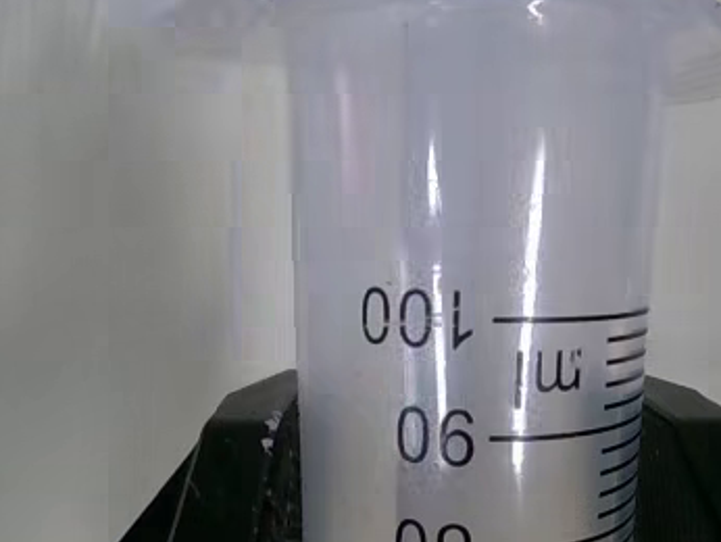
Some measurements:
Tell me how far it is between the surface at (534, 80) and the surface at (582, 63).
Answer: 5 millimeters
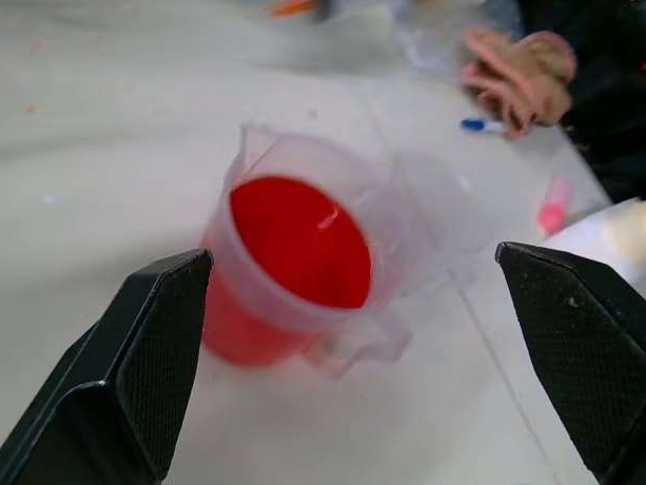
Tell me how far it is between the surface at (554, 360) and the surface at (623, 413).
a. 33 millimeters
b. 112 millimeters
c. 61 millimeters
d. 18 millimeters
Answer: d
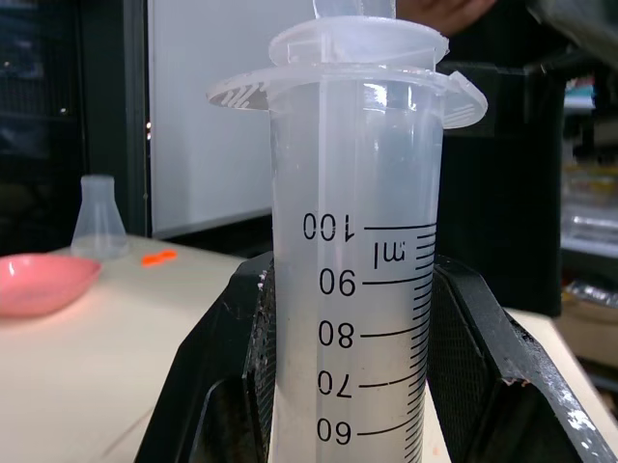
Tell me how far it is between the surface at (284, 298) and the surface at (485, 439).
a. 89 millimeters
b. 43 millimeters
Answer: b
